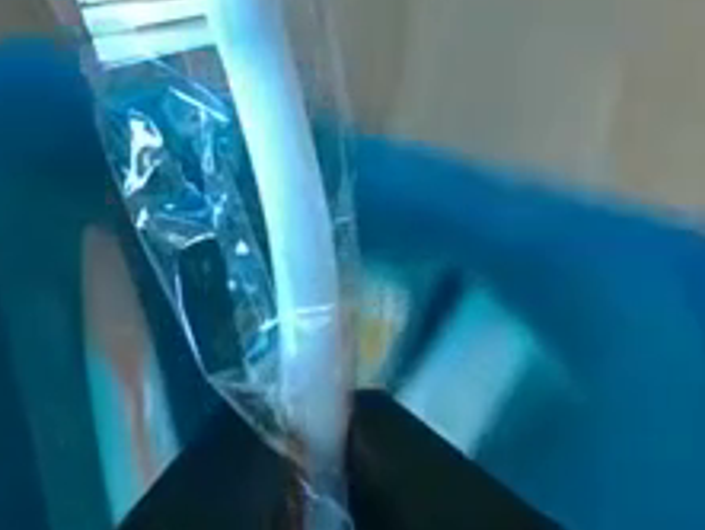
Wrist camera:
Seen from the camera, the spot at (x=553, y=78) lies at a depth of 20.7 centimeters.
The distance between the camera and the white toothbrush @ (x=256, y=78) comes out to 9.4 centimeters.
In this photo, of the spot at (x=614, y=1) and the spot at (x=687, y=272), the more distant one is the spot at (x=614, y=1).
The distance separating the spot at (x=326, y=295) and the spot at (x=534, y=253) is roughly 7.0 centimeters.
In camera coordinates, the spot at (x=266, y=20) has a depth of 9.4 centimeters.
